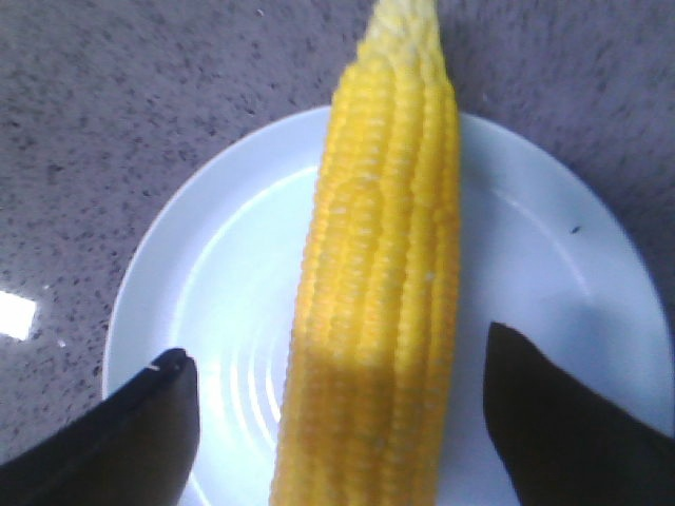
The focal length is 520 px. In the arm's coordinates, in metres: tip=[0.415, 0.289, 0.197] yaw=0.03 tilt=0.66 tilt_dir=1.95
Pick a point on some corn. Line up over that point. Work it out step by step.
Corn: pixel (373, 326)
Where the gripper would land: (363, 381)
Error right in the image: about 0.003 m
Error up in the image: about 0.014 m
Image right, in the arm's axes = (cos(yaw), sin(yaw)) = (cos(0.03), sin(0.03)) = (1.000, 0.030)
Image up, in the arm's axes = (-sin(yaw), cos(yaw)) = (-0.030, 1.000)
Move = error right * image right + error up * image up = 0.003 * (1.000, 0.030) + 0.014 * (-0.030, 1.000) = (0.003, 0.014) m
Target = tip + move = (0.415, 0.289) + (0.003, 0.014) = (0.418, 0.303) m
Distance to move = sqrt(0.003^2 + 0.014^2) = 0.014 m
Lined up to begin with (within 0.02 m)? 0.014 < 0.02, so yes
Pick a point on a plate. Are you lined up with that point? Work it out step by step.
Plate: pixel (552, 269)
Where the gripper would land: (363, 381)
Error right in the image: about 0.053 m
Error up in the image: about 0.033 m
Image right, in the arm's axes = (cos(yaw), sin(yaw)) = (cos(0.03), sin(0.03)) = (1.000, 0.030)
Image up, in the arm's axes = (-sin(yaw), cos(yaw)) = (-0.030, 1.000)
Move = error right * image right + error up * image up = 0.053 * (1.000, 0.030) + 0.033 * (-0.030, 1.000) = (0.052, 0.035) m
Target = tip + move = (0.415, 0.289) + (0.052, 0.035) = (0.467, 0.324) m
Distance to move = sqrt(0.052^2 + 0.035^2) = 0.063 m
Lined up (within 0.02 m)? 0.063 >= 0.02, so no
